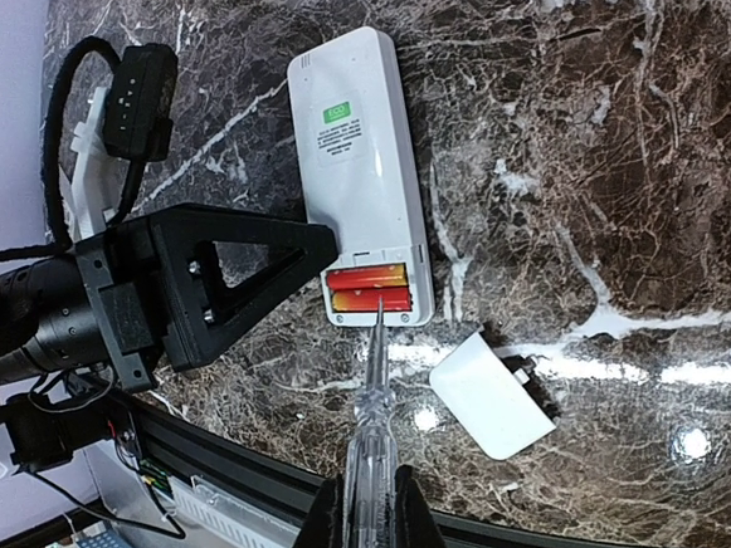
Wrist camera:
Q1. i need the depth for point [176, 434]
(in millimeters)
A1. 356

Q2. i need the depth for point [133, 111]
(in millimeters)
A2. 155

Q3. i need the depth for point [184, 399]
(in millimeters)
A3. 335

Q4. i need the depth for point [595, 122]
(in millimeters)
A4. 142

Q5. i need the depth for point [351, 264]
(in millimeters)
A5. 195

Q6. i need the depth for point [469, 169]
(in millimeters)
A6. 174

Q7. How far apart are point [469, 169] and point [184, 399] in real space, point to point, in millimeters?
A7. 296

